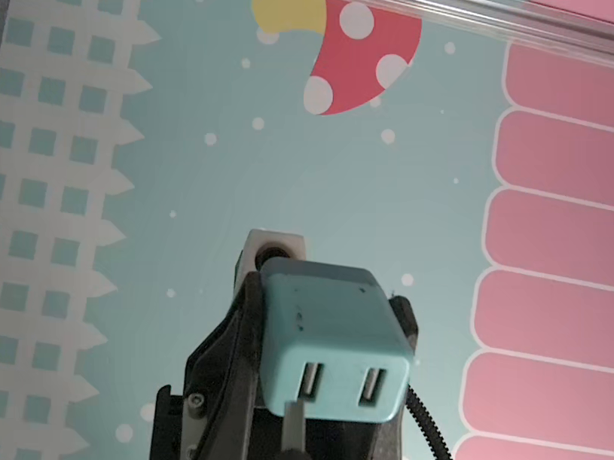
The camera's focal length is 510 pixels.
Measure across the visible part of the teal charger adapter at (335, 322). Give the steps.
Physical size ≈ 5.0 cm
Edges: (332, 420), (338, 265)
Size in pixels = √((338 − 332)² + (420 − 265)²) = 155 px
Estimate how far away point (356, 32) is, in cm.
67.4
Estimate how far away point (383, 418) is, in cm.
15.1
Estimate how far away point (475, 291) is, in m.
0.678
